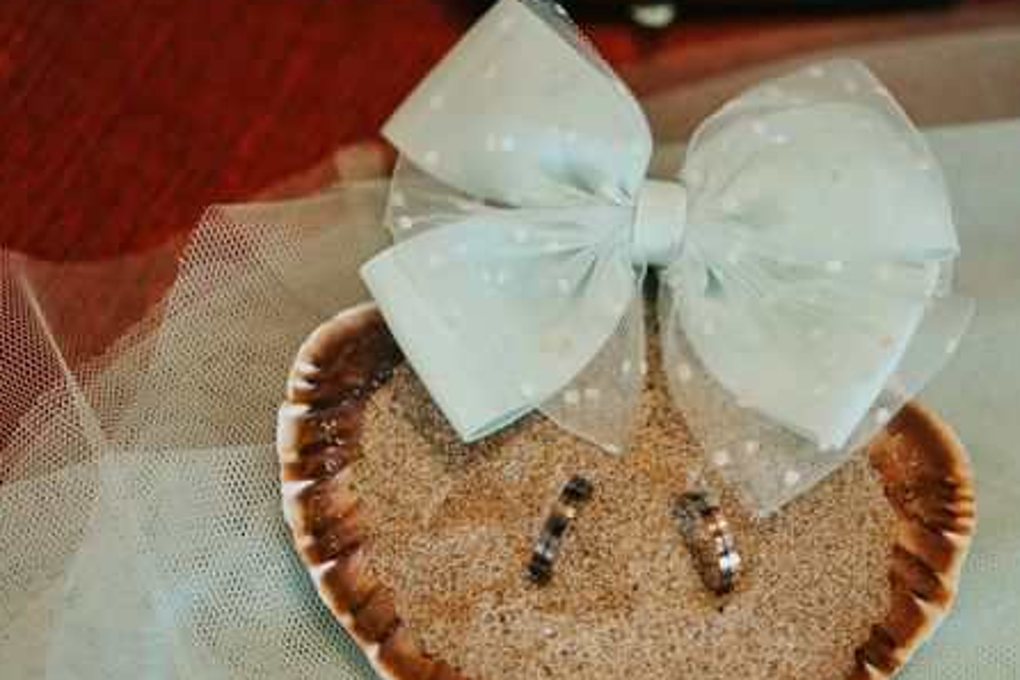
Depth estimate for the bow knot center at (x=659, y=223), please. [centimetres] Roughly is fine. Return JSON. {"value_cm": 32}
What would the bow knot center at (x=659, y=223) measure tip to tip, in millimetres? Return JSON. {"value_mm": 14}
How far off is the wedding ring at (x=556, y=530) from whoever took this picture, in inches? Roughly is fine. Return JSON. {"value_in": 12}
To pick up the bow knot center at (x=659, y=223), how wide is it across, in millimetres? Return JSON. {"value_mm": 9}
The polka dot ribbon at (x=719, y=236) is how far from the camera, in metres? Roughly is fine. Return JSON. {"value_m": 0.32}
